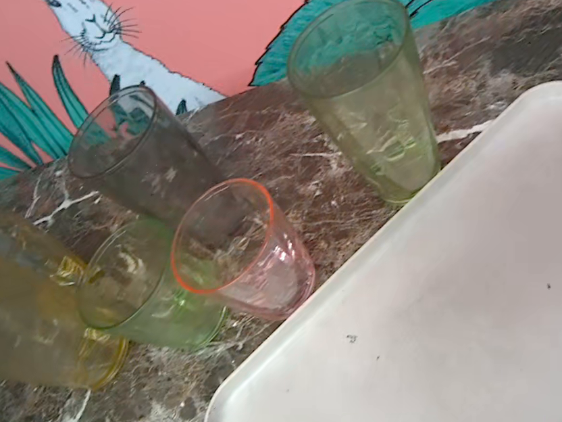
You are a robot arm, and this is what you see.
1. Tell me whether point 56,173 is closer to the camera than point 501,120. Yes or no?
no
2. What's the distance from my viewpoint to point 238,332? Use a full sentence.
The distance from the camera to point 238,332 comes out to 15.6 inches.
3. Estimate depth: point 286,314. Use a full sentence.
From the viewpoint of this photo, point 286,314 is 14.6 inches away.
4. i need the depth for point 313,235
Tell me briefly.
The camera is separated from point 313,235 by 15.9 inches.
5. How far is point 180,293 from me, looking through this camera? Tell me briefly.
Point 180,293 lies at roughly 13.9 inches from the camera.
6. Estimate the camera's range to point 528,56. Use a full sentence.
The distance from the camera to point 528,56 comes out to 14.7 inches.
